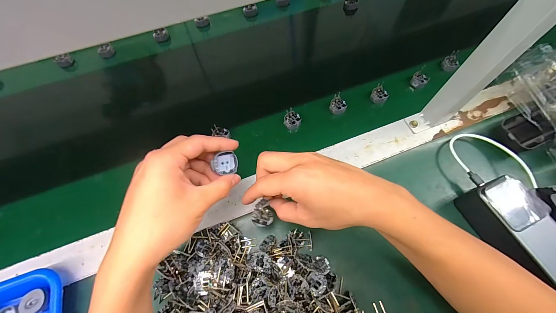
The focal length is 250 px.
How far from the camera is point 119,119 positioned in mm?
955

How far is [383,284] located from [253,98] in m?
0.94

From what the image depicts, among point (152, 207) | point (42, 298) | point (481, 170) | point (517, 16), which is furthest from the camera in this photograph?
point (481, 170)

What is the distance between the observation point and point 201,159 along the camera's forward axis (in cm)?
27.1

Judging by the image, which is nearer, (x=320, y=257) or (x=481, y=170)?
(x=320, y=257)

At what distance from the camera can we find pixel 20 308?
28.0 centimetres

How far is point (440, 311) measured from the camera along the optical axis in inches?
11.10

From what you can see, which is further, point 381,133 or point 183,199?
point 381,133

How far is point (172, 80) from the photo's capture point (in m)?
1.01

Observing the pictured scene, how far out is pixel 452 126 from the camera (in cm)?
38.2

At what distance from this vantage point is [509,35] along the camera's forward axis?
0.24 metres

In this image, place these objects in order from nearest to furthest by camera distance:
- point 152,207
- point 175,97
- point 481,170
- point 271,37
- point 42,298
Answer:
point 152,207, point 42,298, point 481,170, point 271,37, point 175,97

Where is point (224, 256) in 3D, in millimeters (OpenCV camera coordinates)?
(-64, 119, 293)

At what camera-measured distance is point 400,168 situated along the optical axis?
1.168 feet

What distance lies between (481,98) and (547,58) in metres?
0.09

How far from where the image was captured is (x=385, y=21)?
0.81 metres

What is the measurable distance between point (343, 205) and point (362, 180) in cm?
2.9

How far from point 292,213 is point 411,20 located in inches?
33.66

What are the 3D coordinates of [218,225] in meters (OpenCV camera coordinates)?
(-0.079, 0.092, 0.330)

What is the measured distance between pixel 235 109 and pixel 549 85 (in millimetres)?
968

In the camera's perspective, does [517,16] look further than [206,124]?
No

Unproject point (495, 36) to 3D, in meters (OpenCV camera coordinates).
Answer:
(0.225, -0.124, 0.255)

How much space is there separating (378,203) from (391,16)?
813mm
